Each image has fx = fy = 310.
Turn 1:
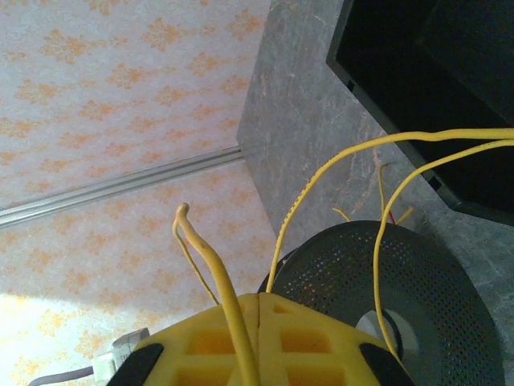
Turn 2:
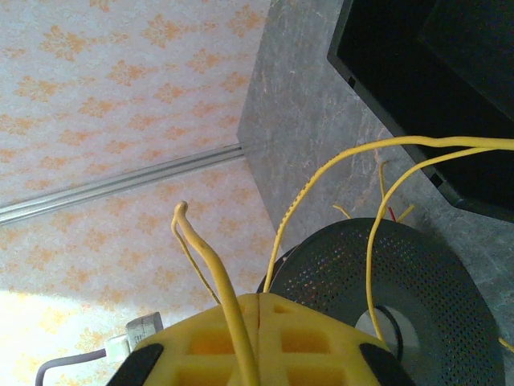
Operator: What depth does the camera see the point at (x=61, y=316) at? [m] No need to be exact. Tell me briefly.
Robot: Close to 0.68 m.
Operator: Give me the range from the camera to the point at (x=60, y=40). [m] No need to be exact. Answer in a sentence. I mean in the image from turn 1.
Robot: It's 0.39 m away.
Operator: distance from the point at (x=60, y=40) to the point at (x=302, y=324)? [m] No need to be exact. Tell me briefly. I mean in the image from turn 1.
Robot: approx 0.46 m
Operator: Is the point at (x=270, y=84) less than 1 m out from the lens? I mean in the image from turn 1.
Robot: yep
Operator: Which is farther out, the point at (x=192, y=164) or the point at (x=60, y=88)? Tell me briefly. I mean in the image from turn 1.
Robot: Probably the point at (x=192, y=164).
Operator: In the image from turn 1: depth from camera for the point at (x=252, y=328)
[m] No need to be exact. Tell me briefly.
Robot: Estimated at 0.07 m.
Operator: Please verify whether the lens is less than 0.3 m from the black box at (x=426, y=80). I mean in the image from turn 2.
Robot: yep
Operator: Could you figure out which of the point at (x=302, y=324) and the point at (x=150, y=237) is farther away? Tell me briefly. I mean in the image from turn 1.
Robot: Probably the point at (x=150, y=237).
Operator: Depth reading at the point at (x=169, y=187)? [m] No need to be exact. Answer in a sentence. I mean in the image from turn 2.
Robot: It's about 0.82 m away.
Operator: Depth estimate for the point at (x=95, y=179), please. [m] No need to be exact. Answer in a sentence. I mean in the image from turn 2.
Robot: That's 0.75 m.
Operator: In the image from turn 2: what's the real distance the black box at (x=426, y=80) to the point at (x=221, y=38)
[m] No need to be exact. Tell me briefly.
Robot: 0.36 m
